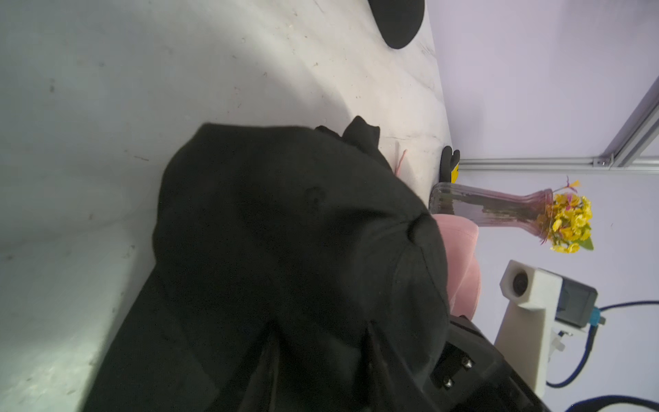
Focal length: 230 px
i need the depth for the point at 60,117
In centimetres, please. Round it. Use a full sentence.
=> The point at 60,117 appears at a camera distance of 8 cm.
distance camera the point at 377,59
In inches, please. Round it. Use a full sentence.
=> The camera is separated from the point at 377,59 by 11 in.
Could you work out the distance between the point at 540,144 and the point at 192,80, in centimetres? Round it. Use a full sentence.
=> In the real scene, the point at 540,144 and the point at 192,80 are separated by 89 cm, point to point.
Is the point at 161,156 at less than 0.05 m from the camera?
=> no
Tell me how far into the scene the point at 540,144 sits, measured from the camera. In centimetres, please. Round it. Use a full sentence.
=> In this image, the depth of the point at 540,144 is roughly 67 cm.
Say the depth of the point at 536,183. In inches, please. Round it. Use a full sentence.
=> The point at 536,183 is at a depth of 28 in.
